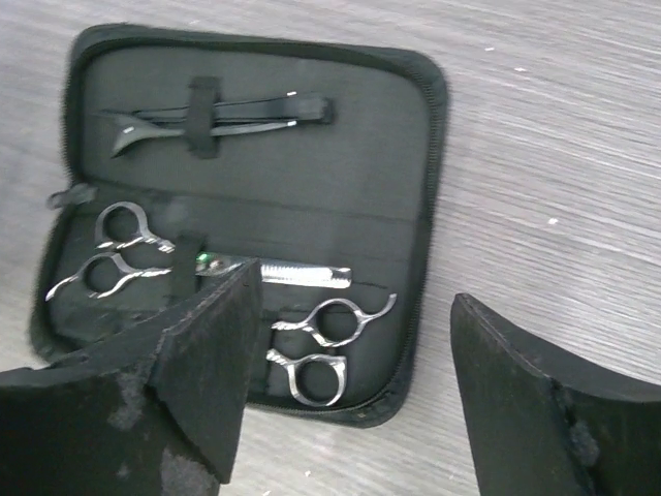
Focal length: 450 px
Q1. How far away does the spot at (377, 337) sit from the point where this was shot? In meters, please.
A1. around 0.224 meters

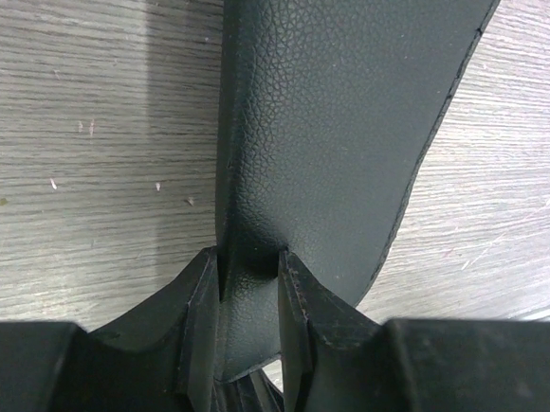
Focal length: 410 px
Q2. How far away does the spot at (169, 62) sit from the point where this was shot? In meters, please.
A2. around 0.125 meters

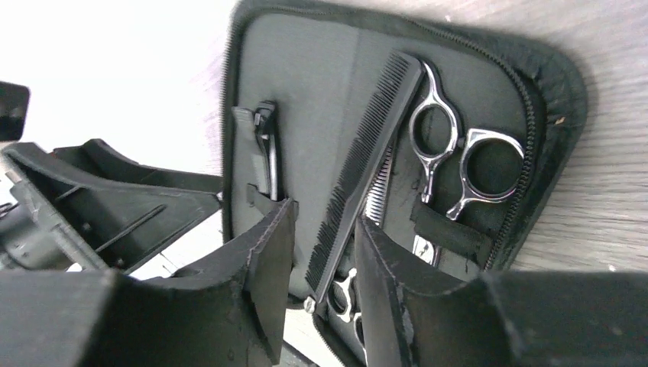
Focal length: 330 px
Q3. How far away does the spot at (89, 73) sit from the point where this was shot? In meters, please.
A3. around 0.633 meters

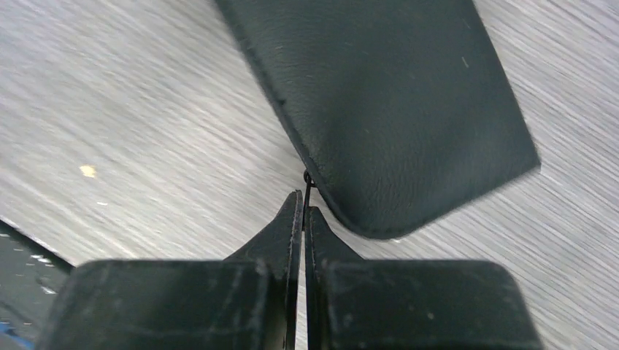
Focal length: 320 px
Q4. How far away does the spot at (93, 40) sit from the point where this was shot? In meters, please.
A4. around 0.165 meters

